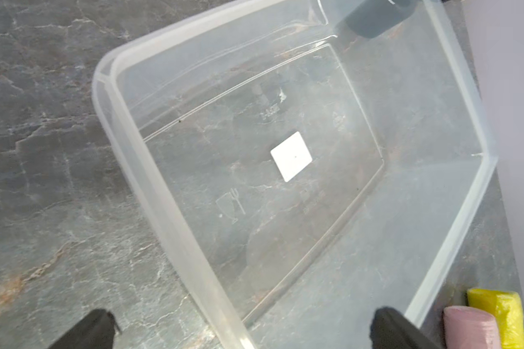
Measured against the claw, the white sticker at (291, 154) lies right.
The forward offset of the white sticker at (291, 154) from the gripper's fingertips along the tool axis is 17.3 centimeters.
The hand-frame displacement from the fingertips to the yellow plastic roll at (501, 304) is 32.4 centimeters to the right, 21.0 centimeters down and 17.0 centimeters forward.
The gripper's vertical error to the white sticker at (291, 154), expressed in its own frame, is 2.0 centimeters down.
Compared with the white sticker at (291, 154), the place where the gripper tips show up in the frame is lower.
